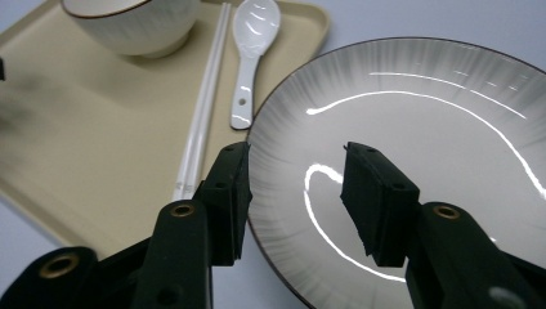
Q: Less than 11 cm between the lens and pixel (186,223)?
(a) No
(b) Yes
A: b
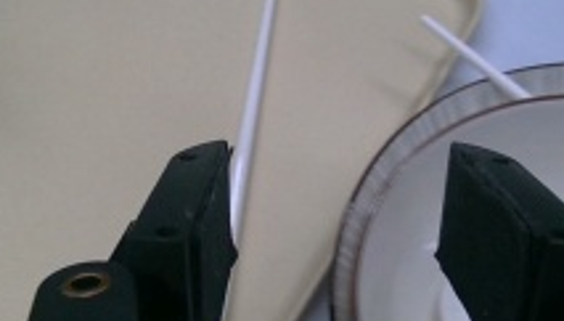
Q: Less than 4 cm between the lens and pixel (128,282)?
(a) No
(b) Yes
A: a
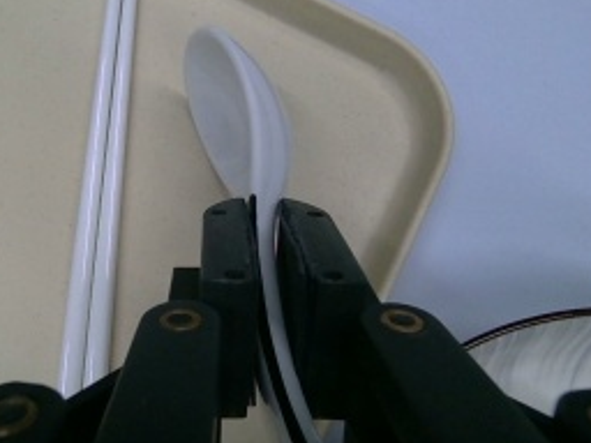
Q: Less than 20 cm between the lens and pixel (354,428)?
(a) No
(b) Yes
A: b
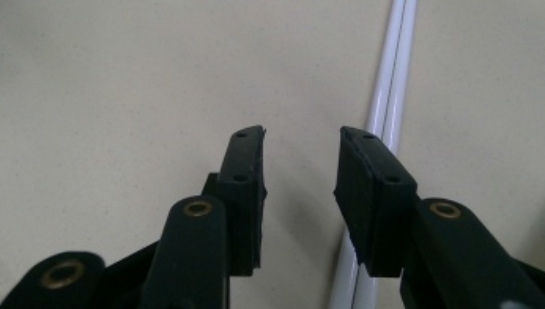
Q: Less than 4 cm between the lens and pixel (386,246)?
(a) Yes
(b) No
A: b
